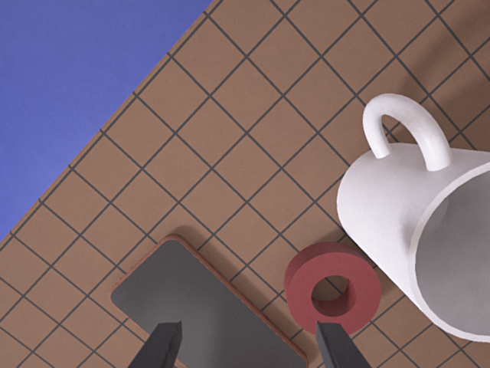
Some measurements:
- The roll of tape located at (341, 307) — how far ahead of the fingertips along the approach axis, in inches? No need to be exact.
- Approx. 4 inches.
- how far till the fingertips are even with the phone located at (201, 310)
Use inches. No need to be exact.
- Approx. 4 inches.
- the move, not forward, that aims the claw at the mug located at (401, 208), in inches? No need to be exact.
- Right: 3 inches, up: 1 inch.
- In this picture, the roll of tape located at (341, 307) is left of the gripper or right?
- Right.
- Report the depth value at the mug located at (401, 208). Use inches. No need to be exact.
- Approx. 5 inches.
- How far does the arm still need to advance before the fingertips are even with the spot at (276, 85), in inches? No need to be exact.
- Approx. 4 inches.
- Where is the spot at (288, 64) relative to my fingertips, in my own frame, in inches? No need to be exact.
- Right: 1 inch, up: 4 inches, forward: 4 inches.
